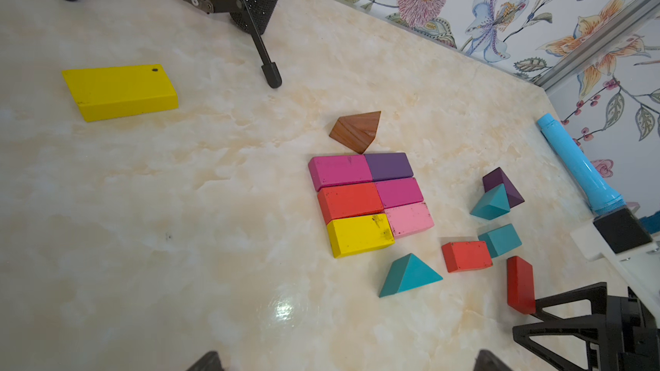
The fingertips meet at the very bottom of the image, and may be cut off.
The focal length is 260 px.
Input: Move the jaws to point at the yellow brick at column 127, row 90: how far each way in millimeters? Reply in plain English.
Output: The horizontal and vertical correction to target the yellow brick at column 127, row 90 is 163 millimeters to the left and 82 millimeters up.
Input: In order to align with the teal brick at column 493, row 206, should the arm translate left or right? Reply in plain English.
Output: The teal brick at column 493, row 206 is positioned to the gripper's right.
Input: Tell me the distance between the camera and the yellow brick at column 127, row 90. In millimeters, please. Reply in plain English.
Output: The depth of the yellow brick at column 127, row 90 is 189 millimeters.
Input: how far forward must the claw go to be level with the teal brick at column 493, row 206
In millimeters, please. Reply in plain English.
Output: Ignoring sideways offset, the teal brick at column 493, row 206 is ahead of the fingertips along the tool axis by 233 millimeters.
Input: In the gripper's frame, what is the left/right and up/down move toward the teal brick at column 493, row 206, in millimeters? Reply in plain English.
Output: The in-plane displacement from the gripper axis to the teal brick at column 493, row 206 amounts to 178 millimeters to the right and 43 millimeters down.
